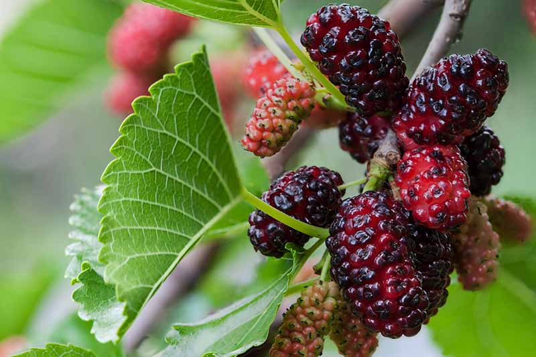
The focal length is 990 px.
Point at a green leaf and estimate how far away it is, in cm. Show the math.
Pixel: (165, 184)
Opposite edges: (117, 333), (204, 47)
Apparent size = √((204 − 117)² + (333 − 47)²) = 299 px
Actual size ≈ 5.1 cm
Distance = focal length × actual size / apparent size = 990 × 5.1 / 299 = 16.9 cm
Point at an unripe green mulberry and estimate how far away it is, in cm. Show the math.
Pixel: (476, 248)
Opposite edges: (476, 289), (477, 198)
Apparent size = √((477 − 476)² + (289 − 198)²) = 91 px
Actual size ≈ 1.8 cm
Distance = focal length × actual size / apparent size = 990 × 1.8 / 91 = 19.6 cm
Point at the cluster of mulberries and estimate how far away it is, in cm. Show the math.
Pixel: (403, 207)
Opposite edges: (373, 349), (381, 20)
Apparent size = √((381 − 373)² + (349 − 20)²) = 329 px
Actual size ≈ 5.8 cm
Distance = focal length × actual size / apparent size = 990 × 5.8 / 329 = 17.5 cm
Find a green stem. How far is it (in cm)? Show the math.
Pixel: (285, 217)
Opposite edges: (242, 195), (325, 238)
Apparent size = √((325 − 242)² + (238 − 195)²) = 93 px
Actual size ≈ 1.7 cm
Distance = focal length × actual size / apparent size = 990 × 1.7 / 93 = 18.1 cm
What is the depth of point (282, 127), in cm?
17.7
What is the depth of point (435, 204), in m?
0.167
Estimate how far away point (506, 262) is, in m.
0.255
